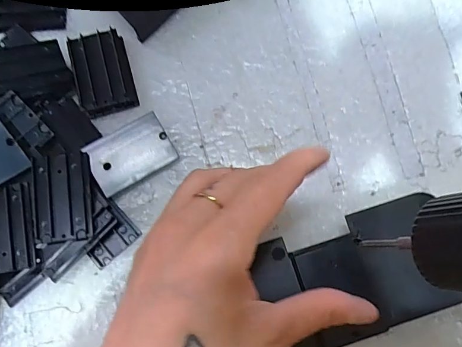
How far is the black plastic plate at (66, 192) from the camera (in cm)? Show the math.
Edge pixels: (60, 154), (65, 242)
True span: about 5.5 cm
Span in the image = sqrt((65 - 60)^2 + (242 - 154)^2) = 88 px
Focal length: about 410 px
Depth = focal length * true span / span in the image = 410 * 5.5 / 88 = 25.6 cm
